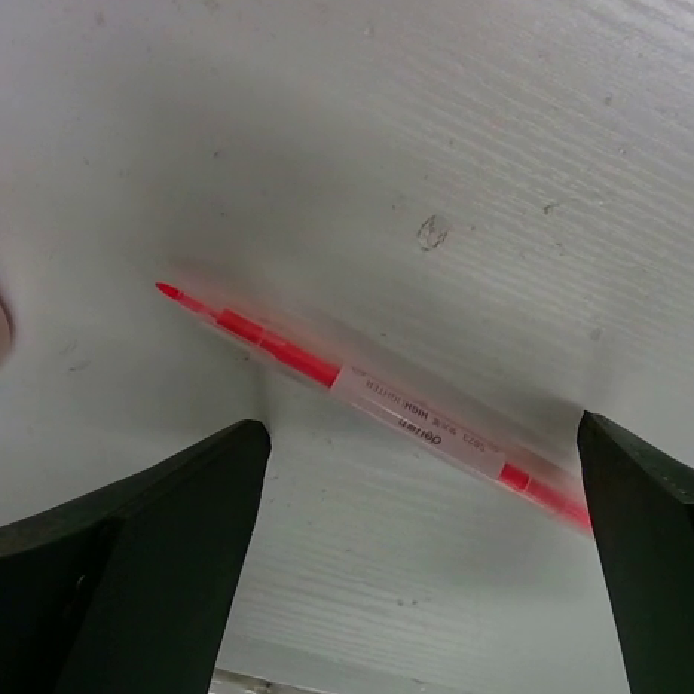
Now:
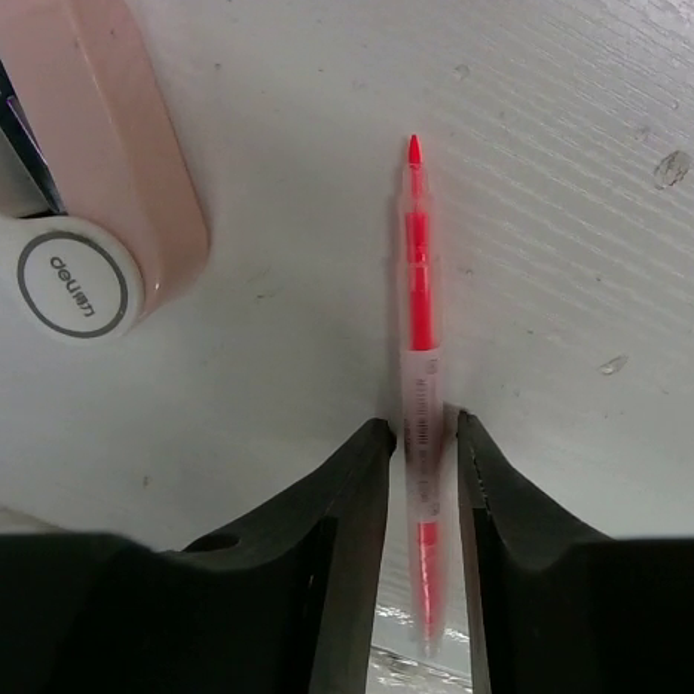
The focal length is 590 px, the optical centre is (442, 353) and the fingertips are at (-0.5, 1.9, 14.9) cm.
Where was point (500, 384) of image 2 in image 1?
[312, 432]
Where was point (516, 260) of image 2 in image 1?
[303, 324]
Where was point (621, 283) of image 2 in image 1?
[406, 336]
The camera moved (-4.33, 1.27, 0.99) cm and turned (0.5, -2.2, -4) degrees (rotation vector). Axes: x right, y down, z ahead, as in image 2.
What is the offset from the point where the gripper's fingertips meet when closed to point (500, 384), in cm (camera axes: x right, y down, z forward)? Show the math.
In image 1: (312, 432)
Lens distortion: small
Corrected for the turn = (312, 432) rotated by (-0.5, 2.2, 4) degrees = (330, 428)
Shift in x = 330 - 500 = -170 px
Pixels from centre = 330 - 442 = -112 px
Depth = (focal length * move right - pixels from centre * move ahead) / shift = (590 * (-4.33) - (-112) * 0.99) / (-170) = (-2554.7 - (-110.88)) / (-170) = -2443.82 / (-170) = 14.4 cm
Right of the camera = (x - centre x) * depth / focal length = (500 - 442) * 14.4 / 590 = 1.4 cm
Down from the camera = (y - centre y) * depth / focal length = (384 - 353) * 14.4 / 590 = 0.8 cm
From the fingertips = (right, down, depth) - fingertips = (1.4, 0.8, 14.4) - (-0.5, 1.9, 14.9) = (1.9, -1.1, -0.5) cm
Would the fingertips close on that exact spot? maybe
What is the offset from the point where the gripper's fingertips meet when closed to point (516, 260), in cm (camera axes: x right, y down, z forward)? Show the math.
In image 1: (303, 324)
Lens distortion: small
Corrected for the turn = (303, 324) rotated by (-0.5, 2.2, 4) degrees = (329, 321)
Shift in x = 329 - 516 = -187 px
Pixels from centre = 329 - 442 = -113 px
Depth = (focal length * move right - pixels from centre * move ahead) / shift = (590 * (-4.33) - (-113) * 0.99) / (-187) = (-2554.7 - (-111.87)) / (-187) = -2442.83 / (-187) = 13.1 cm
Right of the camera = (x - centre x) * depth / focal length = (516 - 442) * 13.1 / 590 = 1.6 cm
Down from the camera = (y - centre y) * depth / focal length = (260 - 353) * 13.1 / 590 = -2.1 cm
From the fingertips = (right, down, depth) - fingertips = (1.6, -2.1, 13.1) - (-0.5, 1.9, 14.9) = (2.1, -4.0, -1.8) cm
Would the fingertips close on that exact spot? no
